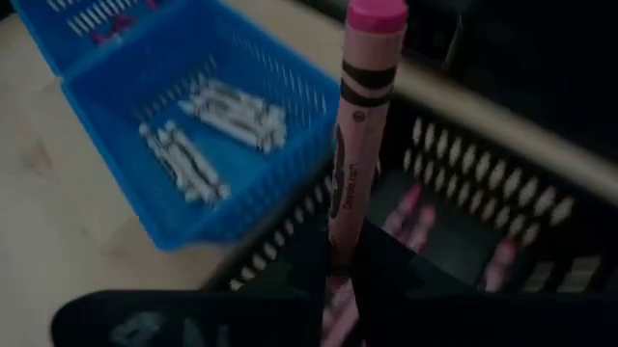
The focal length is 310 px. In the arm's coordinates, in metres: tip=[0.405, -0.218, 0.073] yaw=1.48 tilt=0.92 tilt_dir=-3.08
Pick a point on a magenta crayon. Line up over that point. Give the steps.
Magenta crayon: at (377, 19)
Going straight down, the gripper lands at: (355, 277)
Offset right in the image ~ 0.015 m
Offset up in the image ~ 0.001 m
Image right, in the arm's axes = (cos(yaw), sin(yaw)) = (cos(1.48), sin(1.48)) = (0.091, 0.996)
Image up, in the arm's axes = (-sin(yaw), cos(yaw)) = (-0.996, 0.091)
Move = offset right * image right + offset up * image up = 0.015 * (0.091, 0.996) + 0.001 * (-0.996, 0.091) = (0.000, 0.015) m
Goal = tip + move = (0.405, -0.218) + (0.000, 0.015) = (0.405, -0.203) m
Distance to move = sqrt(0.000**2 + 0.015**2) = 0.015 m
Lined up already (within 0.02 m)? 0.015 < 0.02, so yes
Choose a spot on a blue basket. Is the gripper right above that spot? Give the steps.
Blue basket: at (126, 82)
Going straight down, the gripper lands at: (355, 277)
Offset right in the image ~ -0.145 m
Offset up in the image ~ 0.128 m
Image right, in the arm's axes = (cos(yaw), sin(yaw)) = (cos(1.48), sin(1.48)) = (0.091, 0.996)
Image up, in the arm's axes = (-sin(yaw), cos(yaw)) = (-0.996, 0.091)
Move = offset right * image right + offset up * image up = -0.145 * (0.091, 0.996) + 0.128 * (-0.996, 0.091) = (-0.141, -0.133) m
Goal = tip + move = (0.405, -0.218) + (-0.141, -0.133) = (0.264, -0.351) m
Distance to move = sqrt((-0.141)**2 + (-0.133)**2) = 0.194 m
Lined up (within 0.02 m)? 0.194 >= 0.02, so no
